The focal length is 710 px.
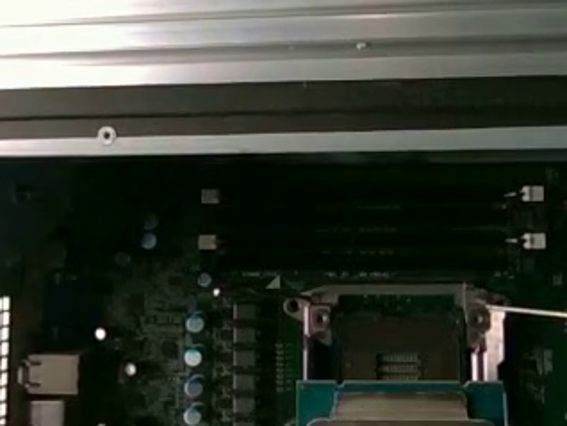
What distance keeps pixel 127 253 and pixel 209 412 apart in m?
0.082

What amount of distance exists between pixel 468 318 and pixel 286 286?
0.083m

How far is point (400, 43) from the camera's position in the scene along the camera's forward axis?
34.9 cm

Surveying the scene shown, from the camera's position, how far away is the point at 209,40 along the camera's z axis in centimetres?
36.2

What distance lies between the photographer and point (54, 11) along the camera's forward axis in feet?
1.227

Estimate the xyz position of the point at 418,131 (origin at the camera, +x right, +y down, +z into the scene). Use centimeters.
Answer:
(3.4, -2.1, 17.7)

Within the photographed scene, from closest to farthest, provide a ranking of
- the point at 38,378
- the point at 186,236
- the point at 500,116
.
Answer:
the point at 500,116
the point at 38,378
the point at 186,236

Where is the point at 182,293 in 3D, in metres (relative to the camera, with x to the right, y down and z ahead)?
(-0.046, 0.037, 0.335)

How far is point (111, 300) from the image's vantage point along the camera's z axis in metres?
0.340

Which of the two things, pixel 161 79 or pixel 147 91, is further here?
pixel 161 79

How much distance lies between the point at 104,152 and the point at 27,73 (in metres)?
0.217

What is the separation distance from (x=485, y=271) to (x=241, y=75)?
0.155m

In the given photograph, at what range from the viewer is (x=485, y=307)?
1.018 feet

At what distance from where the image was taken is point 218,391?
1.085 ft

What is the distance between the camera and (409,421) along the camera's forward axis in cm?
13.8

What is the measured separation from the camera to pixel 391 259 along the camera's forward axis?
32.2cm

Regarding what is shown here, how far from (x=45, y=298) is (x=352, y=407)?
222 mm

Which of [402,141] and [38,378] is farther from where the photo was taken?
[38,378]

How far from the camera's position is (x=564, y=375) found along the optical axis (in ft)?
1.027

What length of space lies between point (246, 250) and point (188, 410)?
0.247 ft

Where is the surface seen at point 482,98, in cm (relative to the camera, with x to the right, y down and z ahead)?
(5.0, -2.9, 17.4)

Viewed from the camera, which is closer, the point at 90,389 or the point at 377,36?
the point at 90,389

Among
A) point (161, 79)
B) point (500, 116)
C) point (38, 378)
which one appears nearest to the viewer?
point (500, 116)
